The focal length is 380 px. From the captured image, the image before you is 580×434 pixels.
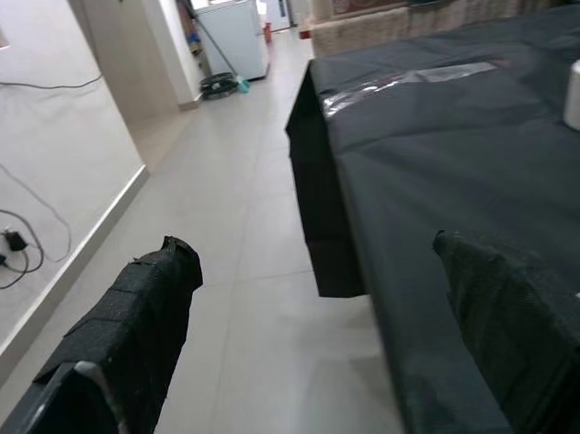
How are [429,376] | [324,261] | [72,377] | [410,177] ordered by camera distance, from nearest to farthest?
[72,377]
[429,376]
[410,177]
[324,261]

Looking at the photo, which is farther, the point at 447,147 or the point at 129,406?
the point at 447,147

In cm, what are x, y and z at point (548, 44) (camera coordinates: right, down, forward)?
(25.9, -17.3, 37.2)

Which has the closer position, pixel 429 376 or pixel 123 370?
pixel 123 370

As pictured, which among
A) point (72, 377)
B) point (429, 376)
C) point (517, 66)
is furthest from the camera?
point (517, 66)

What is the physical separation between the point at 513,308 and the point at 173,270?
7.1cm

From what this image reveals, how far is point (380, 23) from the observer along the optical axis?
0.872 metres

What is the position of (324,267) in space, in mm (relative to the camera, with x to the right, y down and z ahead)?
(73, 106, 786)

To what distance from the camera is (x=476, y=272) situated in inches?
3.24

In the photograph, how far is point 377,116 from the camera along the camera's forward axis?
12.20 inches

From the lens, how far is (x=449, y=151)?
23.7 centimetres

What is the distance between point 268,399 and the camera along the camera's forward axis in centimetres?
86.4

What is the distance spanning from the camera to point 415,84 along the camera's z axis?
35.0 centimetres

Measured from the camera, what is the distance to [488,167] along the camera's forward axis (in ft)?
0.700

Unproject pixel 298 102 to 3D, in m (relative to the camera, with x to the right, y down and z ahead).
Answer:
(0.014, -0.181, 0.593)

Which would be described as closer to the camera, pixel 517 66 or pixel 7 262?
pixel 517 66

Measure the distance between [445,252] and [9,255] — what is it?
56.37 inches

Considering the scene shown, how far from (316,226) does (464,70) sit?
16.57 inches

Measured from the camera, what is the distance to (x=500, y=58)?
0.364 metres

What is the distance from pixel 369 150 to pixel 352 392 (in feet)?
2.389

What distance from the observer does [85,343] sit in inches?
2.44

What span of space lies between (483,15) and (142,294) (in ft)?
3.327

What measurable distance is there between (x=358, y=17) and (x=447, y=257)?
3.051 feet
